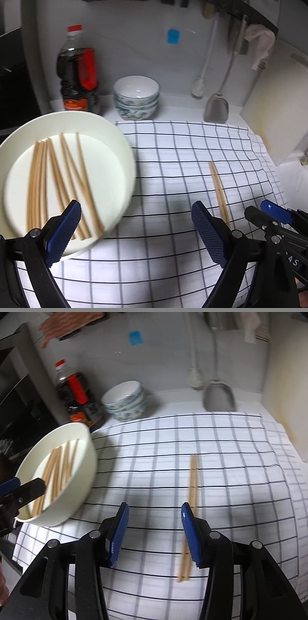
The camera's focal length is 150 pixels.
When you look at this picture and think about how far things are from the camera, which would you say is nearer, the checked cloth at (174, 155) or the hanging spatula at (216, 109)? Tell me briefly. Closer: the checked cloth
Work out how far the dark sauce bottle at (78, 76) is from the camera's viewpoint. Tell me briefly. I'd estimate 0.280 metres.
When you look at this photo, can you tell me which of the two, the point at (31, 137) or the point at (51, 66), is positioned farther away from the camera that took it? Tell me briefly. It would be the point at (51, 66).
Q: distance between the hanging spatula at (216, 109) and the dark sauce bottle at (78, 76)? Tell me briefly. Close to 0.390 metres.
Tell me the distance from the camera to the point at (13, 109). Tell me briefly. It's roughly 0.279 metres from the lens.
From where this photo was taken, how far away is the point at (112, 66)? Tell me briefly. About 0.368 metres.
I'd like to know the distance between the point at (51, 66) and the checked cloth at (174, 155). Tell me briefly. Close to 0.420 metres.
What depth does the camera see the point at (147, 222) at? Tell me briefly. It's 0.249 metres away.
